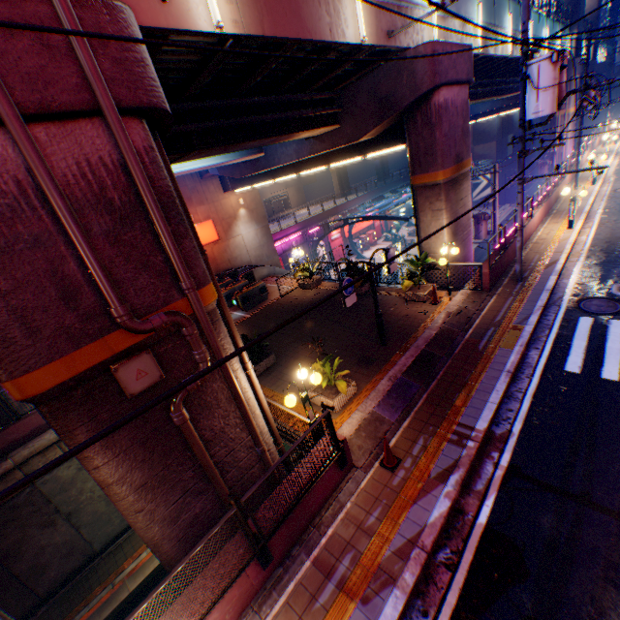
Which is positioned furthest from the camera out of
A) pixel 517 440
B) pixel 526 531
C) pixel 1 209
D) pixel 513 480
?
pixel 517 440

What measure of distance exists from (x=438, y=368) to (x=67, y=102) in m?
10.2

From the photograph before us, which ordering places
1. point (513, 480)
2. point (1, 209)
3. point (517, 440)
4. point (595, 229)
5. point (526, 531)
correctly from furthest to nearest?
point (595, 229) → point (517, 440) → point (513, 480) → point (526, 531) → point (1, 209)

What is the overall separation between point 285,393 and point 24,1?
31.3 feet

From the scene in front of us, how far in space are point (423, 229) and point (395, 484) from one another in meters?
10.9

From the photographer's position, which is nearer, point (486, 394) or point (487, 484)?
point (487, 484)

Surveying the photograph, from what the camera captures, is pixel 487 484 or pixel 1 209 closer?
pixel 1 209

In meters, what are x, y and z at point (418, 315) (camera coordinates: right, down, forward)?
(4.41, 0.22, 12.55)

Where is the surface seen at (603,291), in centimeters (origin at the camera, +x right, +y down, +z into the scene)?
(1089, -70, 1152)

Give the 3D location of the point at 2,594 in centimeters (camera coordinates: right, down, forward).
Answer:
(-1119, 1035, 1128)

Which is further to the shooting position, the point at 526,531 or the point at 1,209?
the point at 526,531

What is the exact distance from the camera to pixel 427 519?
601 cm

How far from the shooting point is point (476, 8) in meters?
14.2

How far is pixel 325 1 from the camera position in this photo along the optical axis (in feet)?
25.9

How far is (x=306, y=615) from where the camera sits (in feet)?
17.0

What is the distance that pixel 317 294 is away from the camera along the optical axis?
685 inches

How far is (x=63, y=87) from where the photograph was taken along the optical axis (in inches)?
156

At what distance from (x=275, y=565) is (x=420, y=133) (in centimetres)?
1425

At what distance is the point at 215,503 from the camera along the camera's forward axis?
652cm

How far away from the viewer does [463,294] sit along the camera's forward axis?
42.9ft

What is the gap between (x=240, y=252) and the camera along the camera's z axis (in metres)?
25.9

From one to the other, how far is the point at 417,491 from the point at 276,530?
304 cm

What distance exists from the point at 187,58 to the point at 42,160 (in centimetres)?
537
